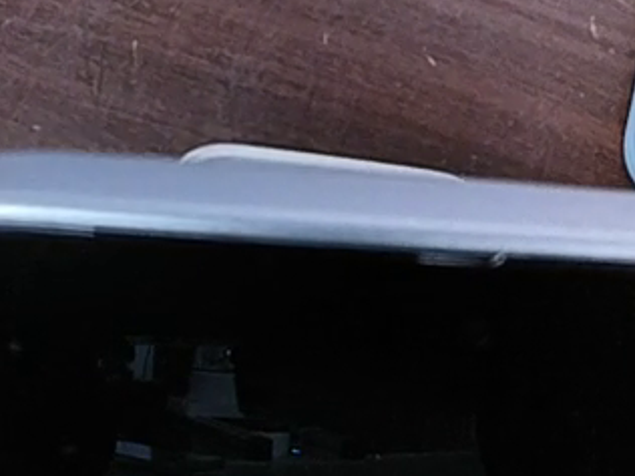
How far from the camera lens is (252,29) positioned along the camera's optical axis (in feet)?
0.525

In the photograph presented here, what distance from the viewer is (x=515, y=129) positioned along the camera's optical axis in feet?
0.533

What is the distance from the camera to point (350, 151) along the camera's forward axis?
0.518ft

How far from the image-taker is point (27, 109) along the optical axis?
152mm

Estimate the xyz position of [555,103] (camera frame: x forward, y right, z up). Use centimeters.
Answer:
(16.4, 6.1, 3.4)

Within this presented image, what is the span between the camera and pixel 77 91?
15.4 cm

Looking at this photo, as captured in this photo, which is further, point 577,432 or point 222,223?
point 577,432

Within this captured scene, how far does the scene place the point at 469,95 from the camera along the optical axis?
16.2cm

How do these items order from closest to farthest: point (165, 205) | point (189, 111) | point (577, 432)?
point (165, 205) → point (577, 432) → point (189, 111)

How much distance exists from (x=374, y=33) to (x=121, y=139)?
0.067 m

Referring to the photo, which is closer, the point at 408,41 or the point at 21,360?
the point at 21,360

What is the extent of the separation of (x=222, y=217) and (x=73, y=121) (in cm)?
12.6

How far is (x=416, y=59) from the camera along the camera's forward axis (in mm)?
163

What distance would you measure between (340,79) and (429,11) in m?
0.030

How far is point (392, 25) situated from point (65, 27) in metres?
0.082

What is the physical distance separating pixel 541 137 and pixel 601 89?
2.4 centimetres

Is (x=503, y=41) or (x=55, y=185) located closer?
(x=55, y=185)

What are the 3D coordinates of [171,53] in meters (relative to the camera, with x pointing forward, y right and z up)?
(0.157, -0.035, 0.044)

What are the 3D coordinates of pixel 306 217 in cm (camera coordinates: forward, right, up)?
(4.1, -0.1, 0.1)

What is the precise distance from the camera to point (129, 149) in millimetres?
153

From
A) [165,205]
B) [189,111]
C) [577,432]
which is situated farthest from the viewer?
[189,111]

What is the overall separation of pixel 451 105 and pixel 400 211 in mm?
126

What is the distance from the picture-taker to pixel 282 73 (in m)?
0.159
